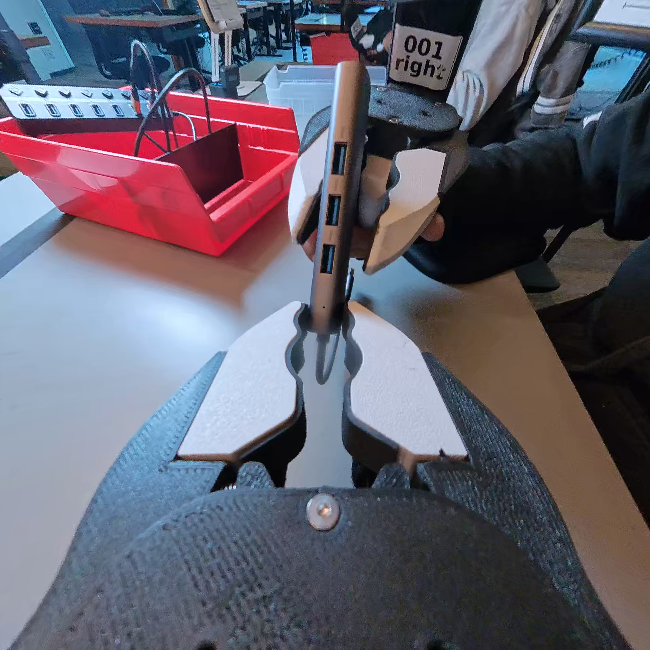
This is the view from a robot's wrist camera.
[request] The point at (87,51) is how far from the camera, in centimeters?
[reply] 405.5 centimeters
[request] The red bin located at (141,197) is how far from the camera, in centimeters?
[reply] 28.0 centimeters
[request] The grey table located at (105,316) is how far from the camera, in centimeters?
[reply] 26.2 centimeters
